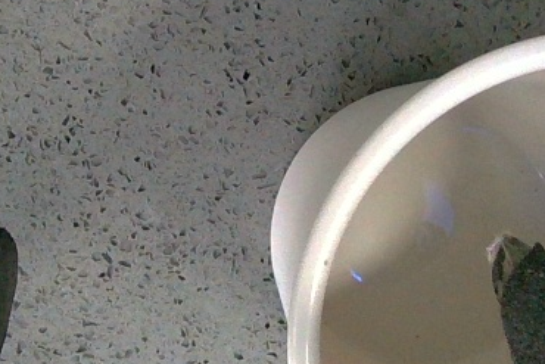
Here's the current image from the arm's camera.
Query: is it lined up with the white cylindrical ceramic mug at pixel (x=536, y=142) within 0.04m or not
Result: Nope.
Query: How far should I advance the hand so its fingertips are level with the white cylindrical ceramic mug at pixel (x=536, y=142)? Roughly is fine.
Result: Around 2in.
